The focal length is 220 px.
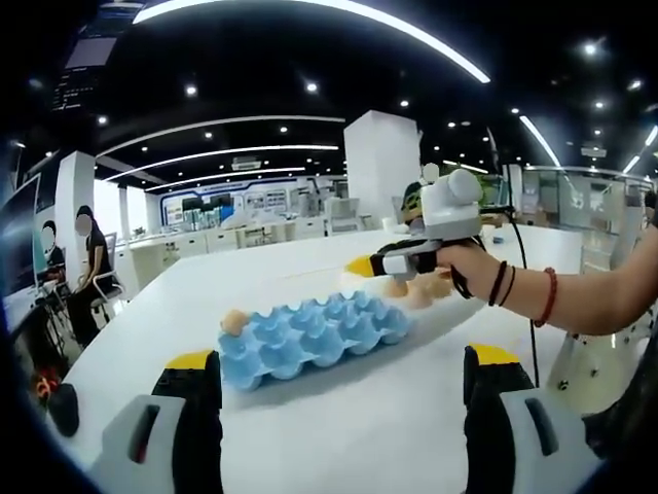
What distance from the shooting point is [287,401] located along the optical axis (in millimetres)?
177

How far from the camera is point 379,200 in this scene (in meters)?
3.58

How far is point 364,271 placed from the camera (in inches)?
11.91

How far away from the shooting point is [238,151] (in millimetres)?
4794

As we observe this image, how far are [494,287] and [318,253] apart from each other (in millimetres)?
706

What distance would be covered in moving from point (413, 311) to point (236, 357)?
0.28 m

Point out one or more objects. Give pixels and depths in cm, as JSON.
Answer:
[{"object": "pale blue egg tray", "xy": [314, 334], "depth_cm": 25.2}, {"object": "white desk", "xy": [339, 432], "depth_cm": 13.9}]

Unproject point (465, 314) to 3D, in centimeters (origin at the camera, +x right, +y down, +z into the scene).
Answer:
(21.1, 10.9, 31.0)

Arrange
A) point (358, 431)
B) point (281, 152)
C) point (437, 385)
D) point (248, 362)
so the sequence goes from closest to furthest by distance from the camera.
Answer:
1. point (358, 431)
2. point (437, 385)
3. point (248, 362)
4. point (281, 152)

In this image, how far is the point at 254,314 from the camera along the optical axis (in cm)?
30.1

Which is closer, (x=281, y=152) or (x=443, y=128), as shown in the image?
(x=443, y=128)

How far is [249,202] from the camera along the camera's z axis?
565.7cm

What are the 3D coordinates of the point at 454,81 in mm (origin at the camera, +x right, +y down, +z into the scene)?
(1829, -2635, 2307)

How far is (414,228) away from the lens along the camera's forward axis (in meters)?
1.10

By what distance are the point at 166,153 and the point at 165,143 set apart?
0.58 m

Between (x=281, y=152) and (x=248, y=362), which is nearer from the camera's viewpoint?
(x=248, y=362)

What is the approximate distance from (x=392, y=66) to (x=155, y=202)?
22.410ft

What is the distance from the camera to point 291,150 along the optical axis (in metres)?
5.49
